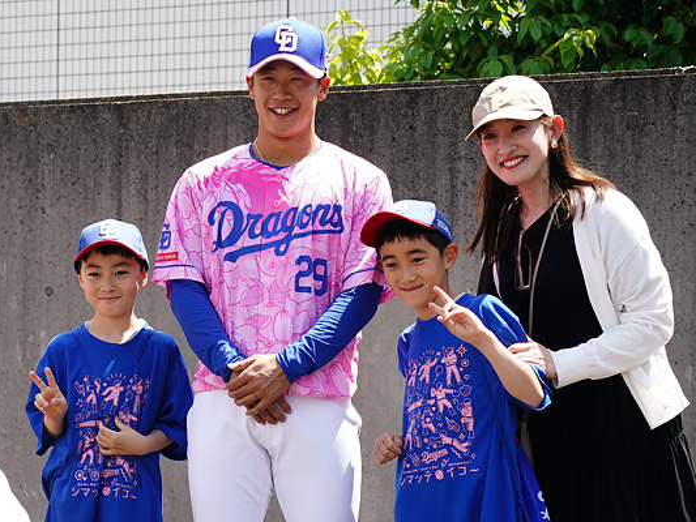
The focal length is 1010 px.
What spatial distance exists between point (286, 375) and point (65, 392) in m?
0.98

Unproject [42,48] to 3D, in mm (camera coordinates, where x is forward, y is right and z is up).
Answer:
(6055, -1832, 1272)

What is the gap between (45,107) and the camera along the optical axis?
5075 millimetres

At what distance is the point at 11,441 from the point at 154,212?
1342 mm

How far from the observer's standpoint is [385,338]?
15.2 ft

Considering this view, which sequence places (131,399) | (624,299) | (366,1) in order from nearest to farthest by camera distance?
(624,299)
(131,399)
(366,1)

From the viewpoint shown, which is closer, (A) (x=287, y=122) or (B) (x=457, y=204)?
(A) (x=287, y=122)

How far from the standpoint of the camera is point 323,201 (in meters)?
3.41

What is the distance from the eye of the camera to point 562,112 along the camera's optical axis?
455 centimetres

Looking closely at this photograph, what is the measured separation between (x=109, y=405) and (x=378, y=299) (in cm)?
106

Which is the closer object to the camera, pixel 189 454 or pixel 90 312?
pixel 189 454

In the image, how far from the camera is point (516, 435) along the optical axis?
3.09 metres

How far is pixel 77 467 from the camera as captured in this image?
3.60 metres

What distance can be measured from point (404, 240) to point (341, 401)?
582mm

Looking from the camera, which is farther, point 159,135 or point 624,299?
point 159,135

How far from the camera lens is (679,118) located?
443cm

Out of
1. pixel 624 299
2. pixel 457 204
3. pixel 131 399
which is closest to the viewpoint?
pixel 624 299

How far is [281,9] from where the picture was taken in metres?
5.81

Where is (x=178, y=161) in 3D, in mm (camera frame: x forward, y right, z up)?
(4912, -825, 486)

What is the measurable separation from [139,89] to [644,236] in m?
3.67

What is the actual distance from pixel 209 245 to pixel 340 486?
3.00ft

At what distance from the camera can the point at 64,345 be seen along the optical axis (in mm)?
3764

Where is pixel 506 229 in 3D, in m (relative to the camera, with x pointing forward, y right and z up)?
(3.30, 0.52, 0.10)
